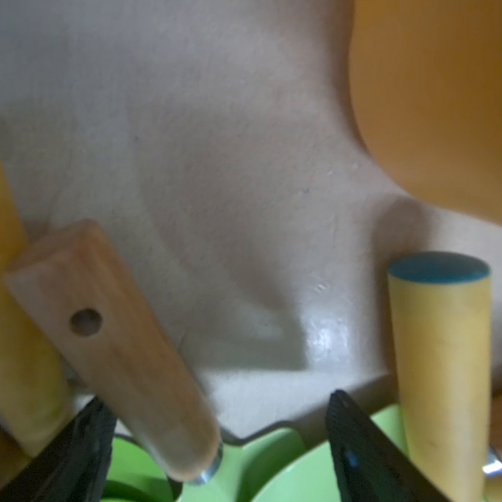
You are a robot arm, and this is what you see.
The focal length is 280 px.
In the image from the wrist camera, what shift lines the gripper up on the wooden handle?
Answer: 2.7 centimeters to the left and 4.0 centimeters up to line up with the wooden handle.
